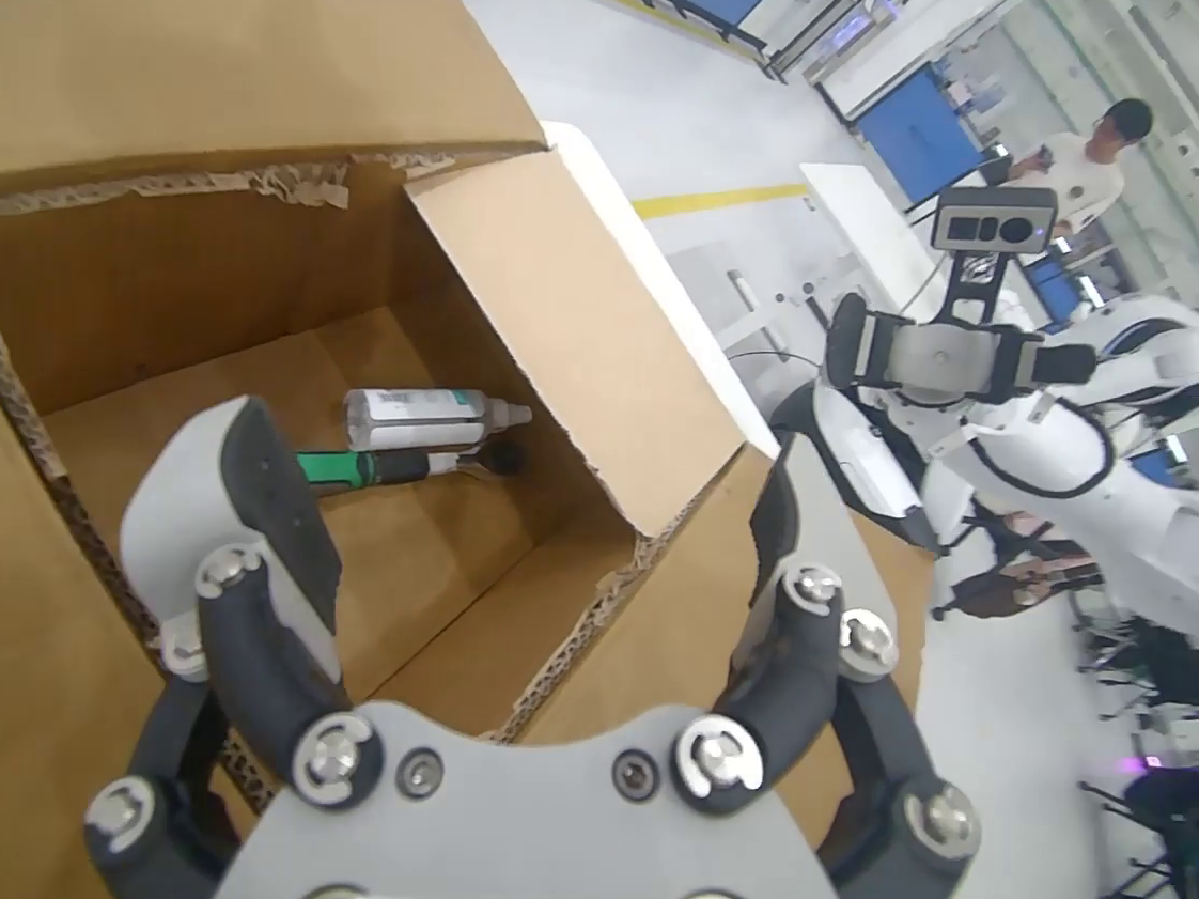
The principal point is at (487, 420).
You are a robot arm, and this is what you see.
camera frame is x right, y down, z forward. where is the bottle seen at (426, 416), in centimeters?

(-6.5, 0.0, 32.8)

